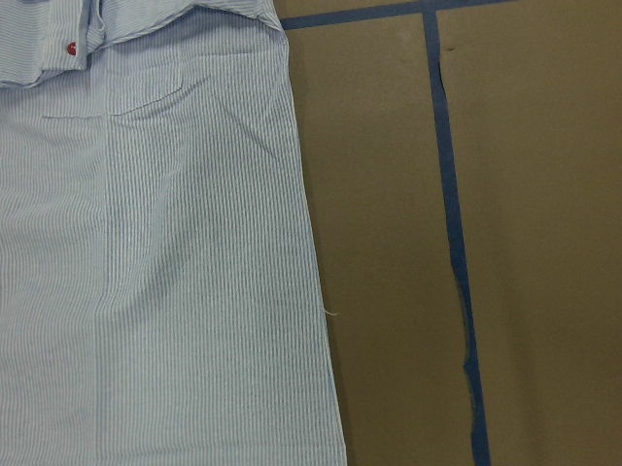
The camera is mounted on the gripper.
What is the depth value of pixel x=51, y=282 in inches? 12.6 inches
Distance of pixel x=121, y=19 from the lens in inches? 13.9 inches
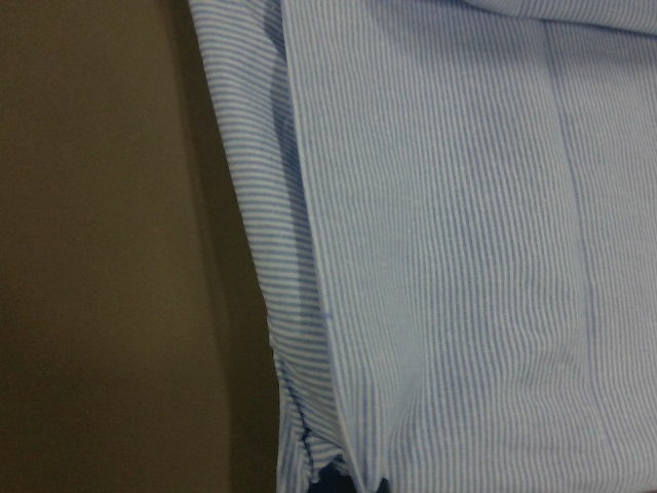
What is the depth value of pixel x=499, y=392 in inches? 7.0 inches
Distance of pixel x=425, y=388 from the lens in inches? 6.8 inches
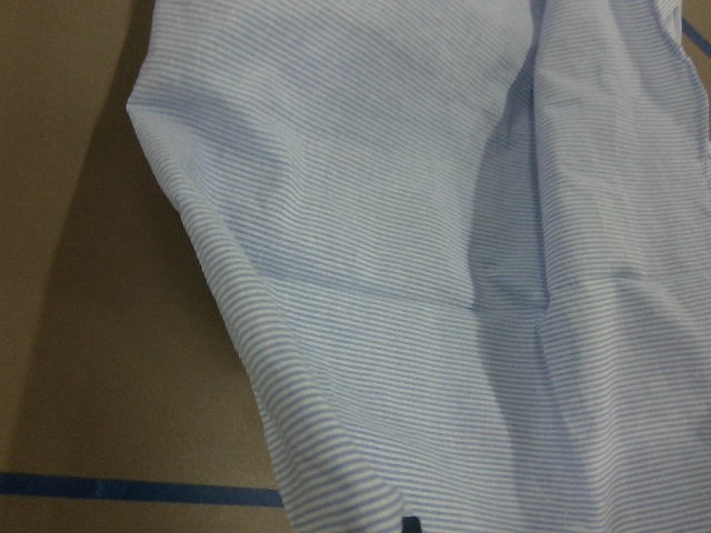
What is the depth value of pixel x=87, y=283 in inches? 8.9 inches
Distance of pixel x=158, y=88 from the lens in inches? 8.5 inches
